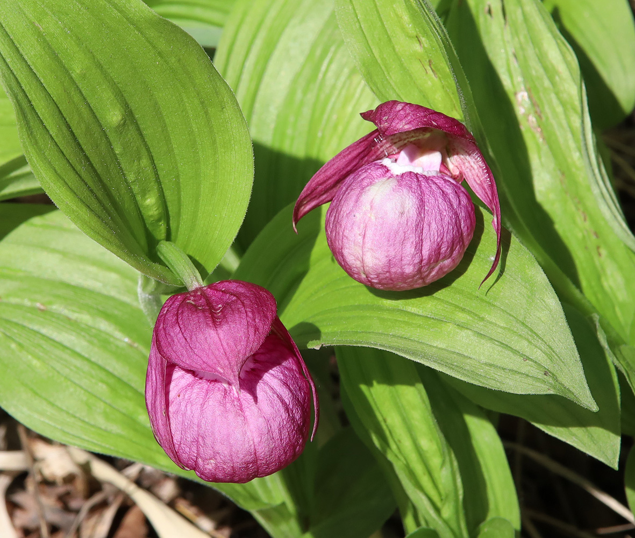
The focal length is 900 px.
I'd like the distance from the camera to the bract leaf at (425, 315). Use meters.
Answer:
0.265
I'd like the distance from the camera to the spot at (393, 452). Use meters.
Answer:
0.295
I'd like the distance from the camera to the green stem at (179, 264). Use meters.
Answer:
0.271
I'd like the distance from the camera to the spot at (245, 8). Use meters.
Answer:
0.353
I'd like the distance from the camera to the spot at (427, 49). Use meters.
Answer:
0.277
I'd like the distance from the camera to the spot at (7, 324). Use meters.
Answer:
0.317
